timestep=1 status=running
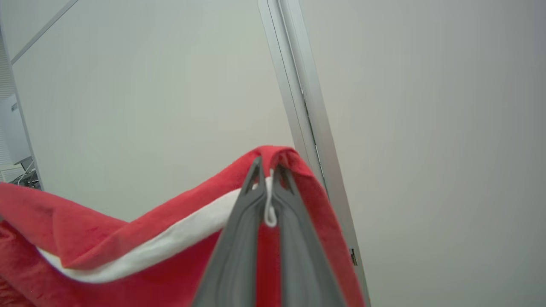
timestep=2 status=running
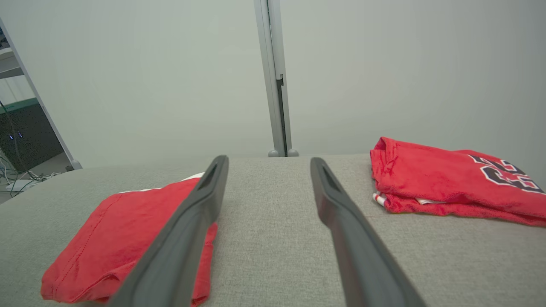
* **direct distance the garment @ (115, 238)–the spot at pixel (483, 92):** 0.879 m
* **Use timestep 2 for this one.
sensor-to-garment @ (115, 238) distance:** 0.214 m
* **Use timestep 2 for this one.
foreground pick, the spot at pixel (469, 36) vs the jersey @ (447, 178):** The jersey @ (447, 178)
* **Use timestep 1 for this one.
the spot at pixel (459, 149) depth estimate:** 0.317 m
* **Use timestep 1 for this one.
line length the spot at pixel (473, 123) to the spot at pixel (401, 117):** 0.101 m
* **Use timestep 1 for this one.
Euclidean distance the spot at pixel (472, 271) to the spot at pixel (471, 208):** 0.114 m
